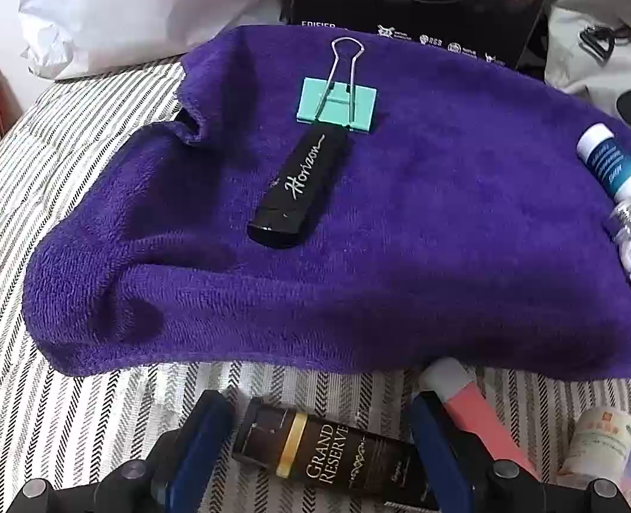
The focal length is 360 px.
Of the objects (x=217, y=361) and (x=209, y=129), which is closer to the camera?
(x=217, y=361)

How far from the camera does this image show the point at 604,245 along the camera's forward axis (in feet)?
0.562

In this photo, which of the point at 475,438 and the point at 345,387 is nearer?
the point at 475,438

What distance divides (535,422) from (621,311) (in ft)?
0.301

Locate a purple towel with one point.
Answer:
(443, 261)

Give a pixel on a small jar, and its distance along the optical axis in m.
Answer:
[600,437], 0.091 m

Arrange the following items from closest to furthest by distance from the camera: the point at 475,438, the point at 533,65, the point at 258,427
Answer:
the point at 475,438 < the point at 258,427 < the point at 533,65

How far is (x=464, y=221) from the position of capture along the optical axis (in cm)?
16.5

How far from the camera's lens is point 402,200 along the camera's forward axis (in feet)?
0.553

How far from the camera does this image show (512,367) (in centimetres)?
12.3

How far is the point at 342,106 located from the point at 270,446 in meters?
0.173

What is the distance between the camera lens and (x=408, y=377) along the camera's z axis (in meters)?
0.125

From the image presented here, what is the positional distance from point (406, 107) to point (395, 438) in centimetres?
19.5

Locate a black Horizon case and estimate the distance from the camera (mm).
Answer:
[301,184], 154 mm

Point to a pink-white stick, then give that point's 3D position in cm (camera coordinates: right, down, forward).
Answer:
[473,408], at (5.5, 5.1, 10.9)

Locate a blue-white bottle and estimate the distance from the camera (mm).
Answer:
(617, 166), 184 mm

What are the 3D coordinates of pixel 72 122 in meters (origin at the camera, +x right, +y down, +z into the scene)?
(-0.176, -0.104, 0.209)

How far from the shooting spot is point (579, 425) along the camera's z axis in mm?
105

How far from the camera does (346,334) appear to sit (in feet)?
0.351

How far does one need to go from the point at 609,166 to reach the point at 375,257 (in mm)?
200

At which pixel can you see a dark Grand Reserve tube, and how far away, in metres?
(342,461), 0.099 metres

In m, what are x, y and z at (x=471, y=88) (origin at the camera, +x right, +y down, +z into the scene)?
(0.112, -0.126, 0.228)

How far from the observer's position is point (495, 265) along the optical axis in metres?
0.152
